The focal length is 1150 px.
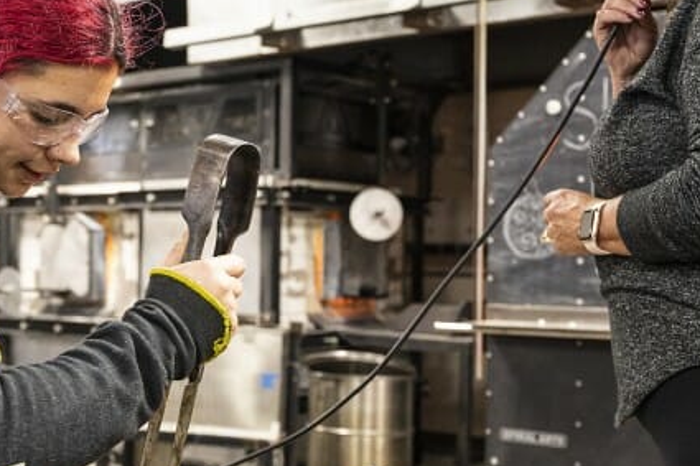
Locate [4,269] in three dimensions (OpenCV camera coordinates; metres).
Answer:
(-1.62, 0.17, 5.30)

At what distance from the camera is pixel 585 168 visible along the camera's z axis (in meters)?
3.34

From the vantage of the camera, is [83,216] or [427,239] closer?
[83,216]

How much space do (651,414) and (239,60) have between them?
370 centimetres

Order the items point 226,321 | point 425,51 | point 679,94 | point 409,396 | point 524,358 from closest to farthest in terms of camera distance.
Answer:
point 226,321
point 679,94
point 524,358
point 409,396
point 425,51

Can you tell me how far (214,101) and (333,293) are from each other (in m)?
0.97

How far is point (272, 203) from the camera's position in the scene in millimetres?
4682

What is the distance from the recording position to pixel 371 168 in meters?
5.17

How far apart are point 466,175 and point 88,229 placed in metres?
2.18

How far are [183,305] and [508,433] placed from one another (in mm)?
2596

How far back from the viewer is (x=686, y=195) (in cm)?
115

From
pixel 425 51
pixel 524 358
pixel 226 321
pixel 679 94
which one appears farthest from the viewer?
pixel 425 51

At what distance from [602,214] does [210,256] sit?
46 centimetres

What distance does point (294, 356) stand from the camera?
4.55 metres

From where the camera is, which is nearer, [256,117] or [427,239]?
[256,117]

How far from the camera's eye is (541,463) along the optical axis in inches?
134

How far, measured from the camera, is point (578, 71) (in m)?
3.34

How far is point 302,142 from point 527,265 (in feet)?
5.07

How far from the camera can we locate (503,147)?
344 cm

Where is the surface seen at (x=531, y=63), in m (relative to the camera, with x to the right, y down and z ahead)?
(0.86, -0.81, 5.66)

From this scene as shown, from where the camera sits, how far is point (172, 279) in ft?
3.32

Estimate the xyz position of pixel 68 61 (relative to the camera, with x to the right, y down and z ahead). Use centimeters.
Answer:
(-25, -15, 101)

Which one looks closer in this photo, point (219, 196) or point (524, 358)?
point (219, 196)
